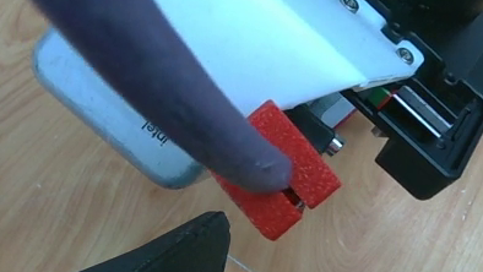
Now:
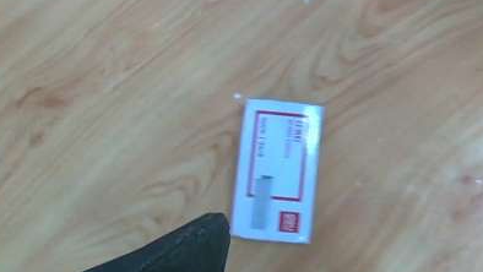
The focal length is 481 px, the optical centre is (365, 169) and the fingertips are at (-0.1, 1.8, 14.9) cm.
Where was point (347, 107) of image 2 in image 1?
[12, 110]
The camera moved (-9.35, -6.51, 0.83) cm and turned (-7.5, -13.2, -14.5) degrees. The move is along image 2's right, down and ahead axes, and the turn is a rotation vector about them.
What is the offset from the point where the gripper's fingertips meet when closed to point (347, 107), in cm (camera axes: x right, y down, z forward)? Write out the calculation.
In image 1: (12, 110)
Lens distortion: small
Without the rotation = (12, 110) rotated by (7.5, 13.2, 14.5) degrees = (181, -10)
Shift in x = 181 - 347 = -166 px
Pixels from centre = 181 - 365 = -184 px
Depth = (focal length * move right - pixels from centre * move ahead) / shift = (481 * (-9.35) - (-184) * 0.83) / (-166) = (-4497.35 - (-152.72)) / (-166) = -4344.63 / (-166) = 26.2 cm
Right of the camera = (x - centre x) * depth / focal length = (347 - 365) * 26.2 / 481 = -1.0 cm
Down from the camera = (y - centre y) * depth / focal length = (107 - 169) * 26.2 / 481 = -3.4 cm
Offset = (right, down, depth) - fingertips = (-1.0, -3.4, 26.2) - (-0.1, 1.8, 14.9) = (-0.9, -5.2, 11.3) cm
Between the fingers? no
